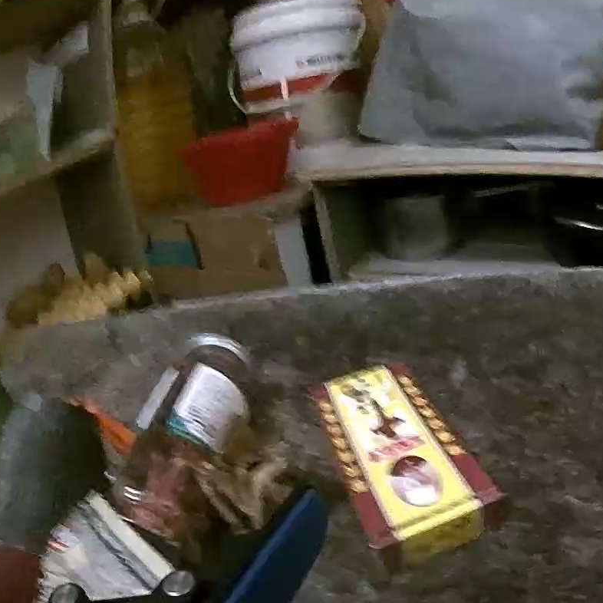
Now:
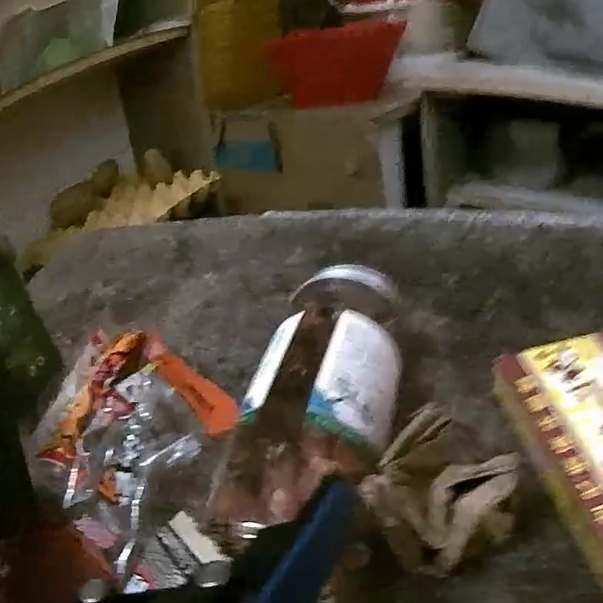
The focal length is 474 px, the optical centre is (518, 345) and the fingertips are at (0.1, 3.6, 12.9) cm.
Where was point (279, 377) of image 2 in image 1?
[160, 411]
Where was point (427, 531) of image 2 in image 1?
[238, 501]
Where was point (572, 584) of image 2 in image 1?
[350, 546]
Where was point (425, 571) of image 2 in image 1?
[243, 532]
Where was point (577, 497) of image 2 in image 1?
[347, 479]
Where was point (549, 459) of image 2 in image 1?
[336, 455]
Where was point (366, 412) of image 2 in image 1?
[211, 429]
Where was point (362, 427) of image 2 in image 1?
[207, 438]
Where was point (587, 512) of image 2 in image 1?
[349, 487]
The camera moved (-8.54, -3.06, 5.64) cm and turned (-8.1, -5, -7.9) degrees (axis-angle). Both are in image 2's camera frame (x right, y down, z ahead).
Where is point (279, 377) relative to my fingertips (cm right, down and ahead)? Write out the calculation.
In image 1: (160, 411)
Lens distortion: noticeable, but triangulation still works here
Without the rotation = (160, 411) rotated by (8.1, 5, 7.9) degrees = (221, 298)
Disparity in y = 298 - 377 = -79 px
Pixels from centre = 298 - 345 = -47 px
Depth = (focal length * move down - pixels from centre * move ahead) / disparity = (474 * (-3.06) - (-47) * 5.64) / (-79) = (-1450.44 - (-265.08)) / (-79) = -1185.36 / (-79) = 15.0 cm
Right of the camera: about -8.4 cm
Down from the camera: about 1.1 cm
From the fingertips = (right, down, depth) - fingertips = (-8.4, 1.1, 15.0) - (0.1, 3.6, 12.9) = (-8.5, -2.5, 2.1) cm
Would the fingertips close on that exact spot? no
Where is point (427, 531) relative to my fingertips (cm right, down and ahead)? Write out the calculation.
In image 1: (238, 501)
Lens distortion: too large to triangulate
Estimated depth: about 13.5 cm
Right of the camera: about -2.8 cm
Down from the camera: about 5.7 cm
From the fingertips = (right, down, depth) - fingertips = (-2.8, 5.7, 13.5) - (0.1, 3.6, 12.9) = (-2.9, 2.1, 0.6) cm
Would the fingertips close on that exact spot? no
